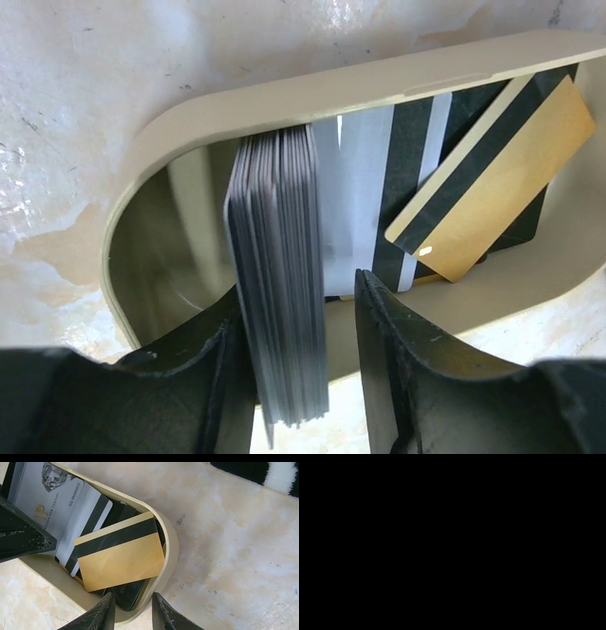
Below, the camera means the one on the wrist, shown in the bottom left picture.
| TCP lateral offset to the silver card near (x=52, y=501) | left 8.0 cm |
| TCP lateral offset to the gold card near (x=122, y=558) | left 1.0 cm |
| TCP lateral offset to the dark card near (x=127, y=593) | left 0.6 cm |
| the gold card near (x=122, y=558) ahead of fingertips along the gripper's axis | 4.2 cm |
| end effector to the dark card near (x=127, y=593) axial | 2.2 cm |
| measured depth of the silver card near (x=52, y=501) | 19.8 cm |
